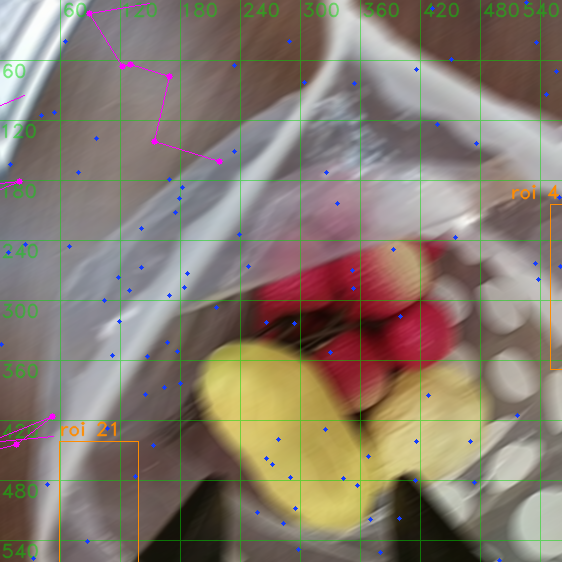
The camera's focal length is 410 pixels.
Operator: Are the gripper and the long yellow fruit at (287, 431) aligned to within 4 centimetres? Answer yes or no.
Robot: yes
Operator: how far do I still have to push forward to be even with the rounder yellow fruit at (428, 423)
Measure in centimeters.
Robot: 8.0 centimetres
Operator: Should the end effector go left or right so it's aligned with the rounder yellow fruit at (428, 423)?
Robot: right
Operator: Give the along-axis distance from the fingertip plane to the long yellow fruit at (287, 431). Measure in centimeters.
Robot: 5.1 centimetres
